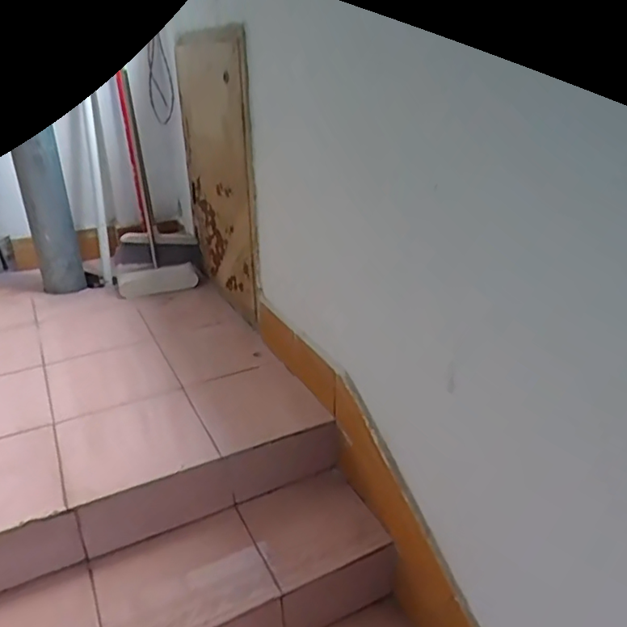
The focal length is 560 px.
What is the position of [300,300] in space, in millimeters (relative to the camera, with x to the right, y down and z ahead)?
(-29, -29, 1222)

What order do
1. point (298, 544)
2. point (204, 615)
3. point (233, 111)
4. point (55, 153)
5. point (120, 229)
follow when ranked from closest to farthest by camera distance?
point (204, 615) < point (298, 544) < point (233, 111) < point (55, 153) < point (120, 229)

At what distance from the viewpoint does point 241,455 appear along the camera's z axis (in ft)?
3.701

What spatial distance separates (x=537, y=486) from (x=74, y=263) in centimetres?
148.7

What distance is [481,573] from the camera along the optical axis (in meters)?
0.902

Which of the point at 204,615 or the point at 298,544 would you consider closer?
the point at 204,615

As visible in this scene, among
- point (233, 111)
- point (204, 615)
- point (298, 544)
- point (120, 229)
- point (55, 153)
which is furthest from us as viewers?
point (120, 229)

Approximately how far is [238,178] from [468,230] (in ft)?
2.938

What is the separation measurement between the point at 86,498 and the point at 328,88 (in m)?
0.816

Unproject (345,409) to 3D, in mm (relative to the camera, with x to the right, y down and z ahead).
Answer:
(65, 194, 1130)

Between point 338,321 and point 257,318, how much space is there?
41.9 cm

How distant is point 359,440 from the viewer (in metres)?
1.104

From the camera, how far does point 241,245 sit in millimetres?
1430

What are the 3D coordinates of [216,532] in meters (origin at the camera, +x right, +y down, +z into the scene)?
(-0.190, 0.430, 1.099)

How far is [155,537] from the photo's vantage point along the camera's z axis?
1068 millimetres

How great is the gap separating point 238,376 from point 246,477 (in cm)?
37.6

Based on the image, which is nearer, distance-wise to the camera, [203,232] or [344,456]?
[344,456]

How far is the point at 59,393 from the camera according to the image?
4.234 ft

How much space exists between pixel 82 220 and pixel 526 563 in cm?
168.7

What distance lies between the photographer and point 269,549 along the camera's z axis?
107.8cm

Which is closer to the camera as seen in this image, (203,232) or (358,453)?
(358,453)

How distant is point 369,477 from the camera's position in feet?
3.597

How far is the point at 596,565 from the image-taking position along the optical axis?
81.1 centimetres
